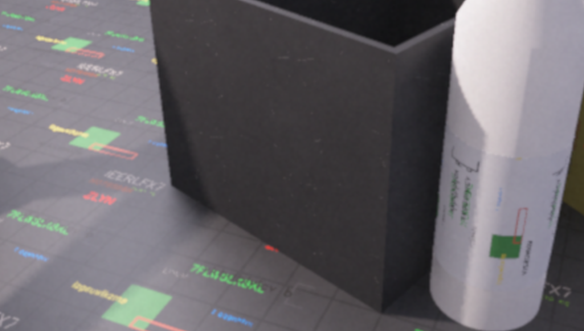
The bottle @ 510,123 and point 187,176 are 34 centimeters apart.
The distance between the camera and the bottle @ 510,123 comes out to 44 centimeters.
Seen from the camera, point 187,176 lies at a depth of 68 centimeters.
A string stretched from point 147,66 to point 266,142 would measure 42 centimeters.
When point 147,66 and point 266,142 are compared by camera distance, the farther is point 147,66.
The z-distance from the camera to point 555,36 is 41 centimeters.
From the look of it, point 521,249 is 49 centimeters from the camera.
